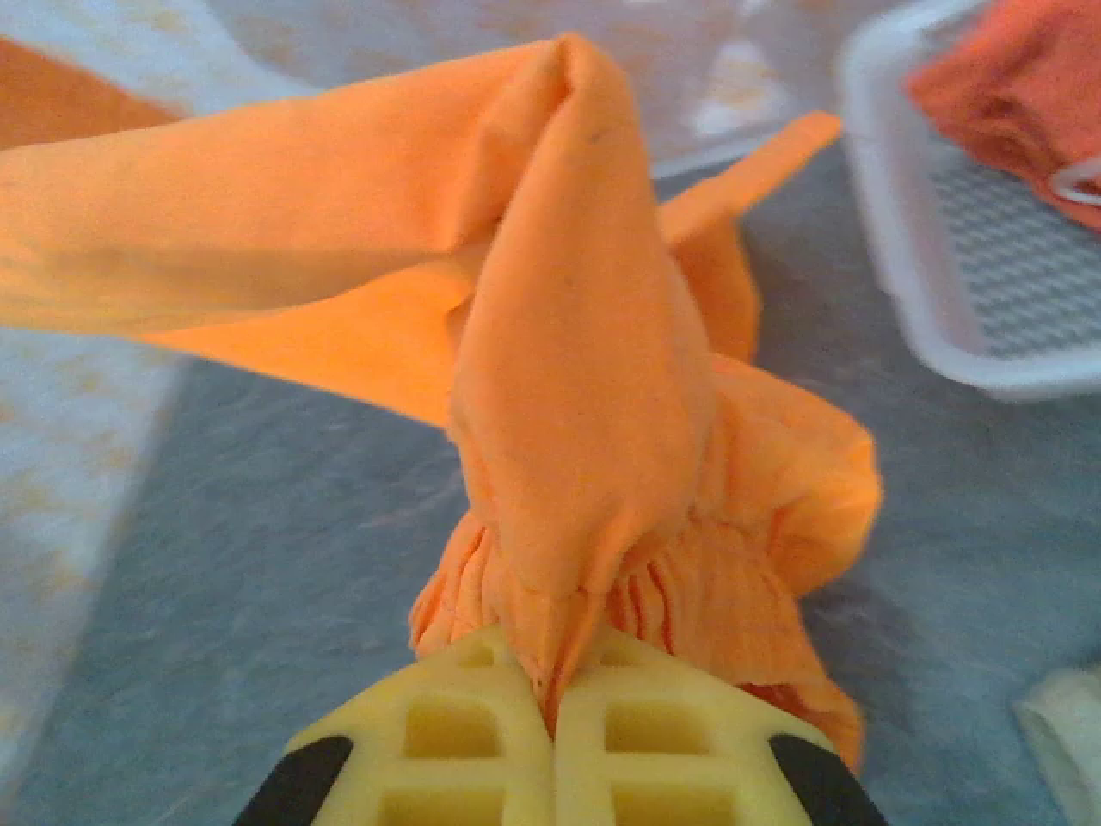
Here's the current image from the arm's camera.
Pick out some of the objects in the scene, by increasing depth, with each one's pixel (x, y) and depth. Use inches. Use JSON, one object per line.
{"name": "white plastic basket", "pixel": [990, 286], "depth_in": 16.0}
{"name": "clear plastic bag", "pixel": [711, 78], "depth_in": 21.5}

